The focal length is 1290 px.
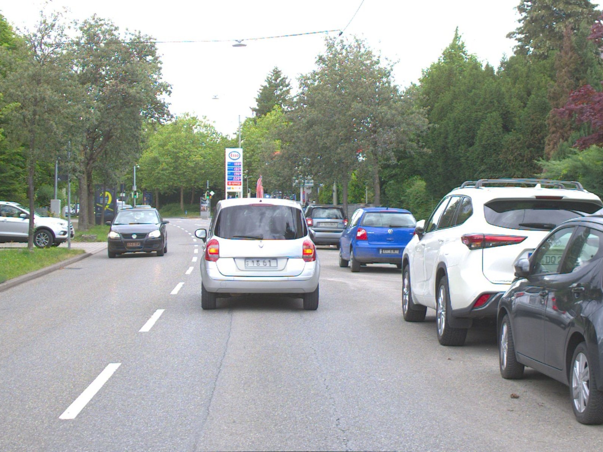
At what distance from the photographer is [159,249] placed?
38212 mm

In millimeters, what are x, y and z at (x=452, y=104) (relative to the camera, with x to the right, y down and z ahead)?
(5796, -4640, 49454)

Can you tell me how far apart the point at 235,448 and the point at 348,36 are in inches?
1888

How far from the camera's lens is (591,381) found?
8961 millimetres

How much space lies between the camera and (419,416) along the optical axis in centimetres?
948

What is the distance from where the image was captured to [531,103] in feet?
147

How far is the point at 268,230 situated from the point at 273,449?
9.09 m

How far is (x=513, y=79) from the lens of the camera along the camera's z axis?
4898 cm

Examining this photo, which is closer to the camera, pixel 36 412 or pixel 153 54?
pixel 36 412

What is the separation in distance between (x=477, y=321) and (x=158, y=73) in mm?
49578

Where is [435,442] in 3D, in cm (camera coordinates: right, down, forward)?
(88, 141, 847)

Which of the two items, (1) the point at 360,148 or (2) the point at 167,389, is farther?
(1) the point at 360,148

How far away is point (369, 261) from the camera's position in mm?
28686

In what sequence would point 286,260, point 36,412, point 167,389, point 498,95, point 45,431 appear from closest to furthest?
point 45,431 → point 36,412 → point 167,389 → point 286,260 → point 498,95

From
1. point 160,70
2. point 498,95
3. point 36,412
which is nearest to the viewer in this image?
point 36,412

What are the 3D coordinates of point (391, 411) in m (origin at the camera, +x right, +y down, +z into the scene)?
(0.67, 1.39, 9.73)

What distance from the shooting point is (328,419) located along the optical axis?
9412mm

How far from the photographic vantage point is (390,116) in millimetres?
44317

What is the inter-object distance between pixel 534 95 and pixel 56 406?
122 ft

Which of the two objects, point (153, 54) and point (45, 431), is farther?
point (153, 54)

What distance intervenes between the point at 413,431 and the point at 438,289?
6215 mm

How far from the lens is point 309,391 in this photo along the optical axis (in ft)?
35.1

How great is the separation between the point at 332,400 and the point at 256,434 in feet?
5.50
